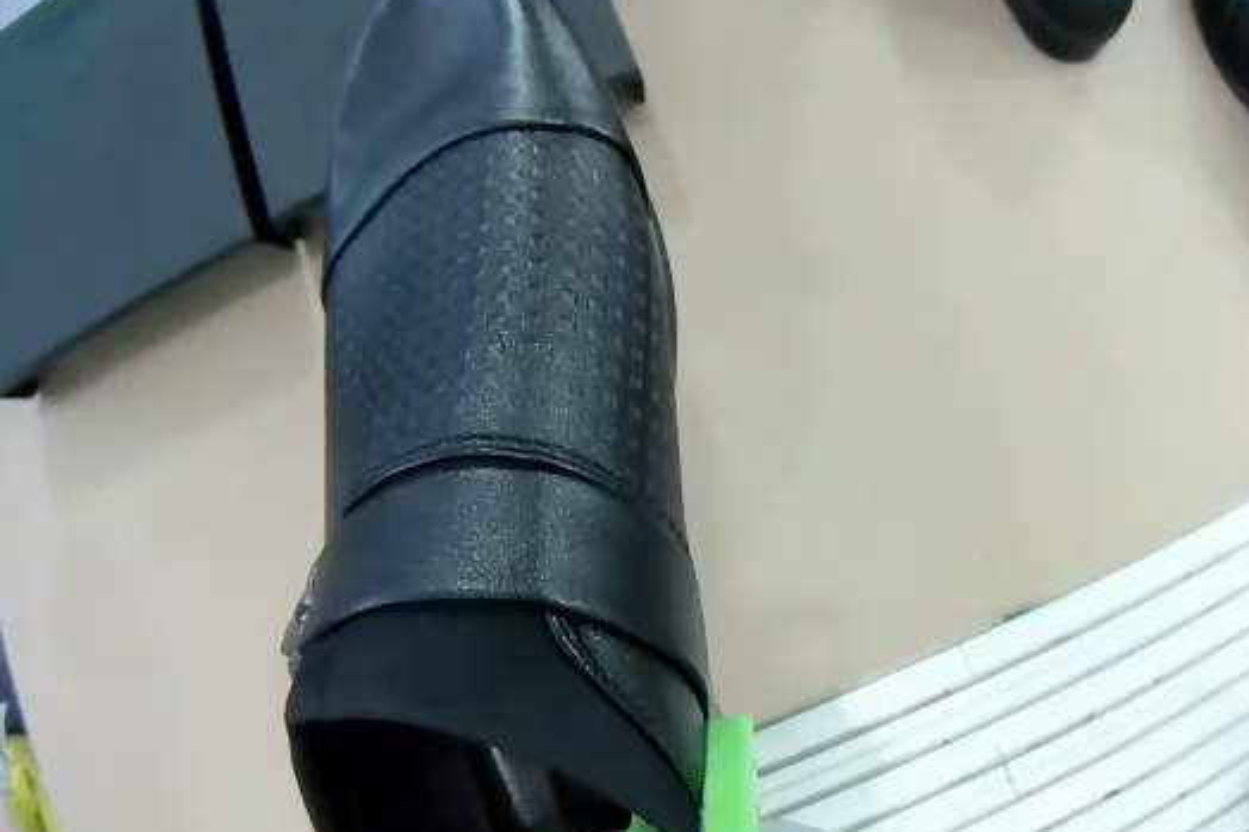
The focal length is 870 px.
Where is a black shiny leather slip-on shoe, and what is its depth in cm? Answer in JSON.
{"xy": [499, 694], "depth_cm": 11.1}
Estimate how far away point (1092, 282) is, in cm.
45.3
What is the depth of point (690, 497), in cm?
44.7
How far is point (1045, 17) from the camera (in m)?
0.434
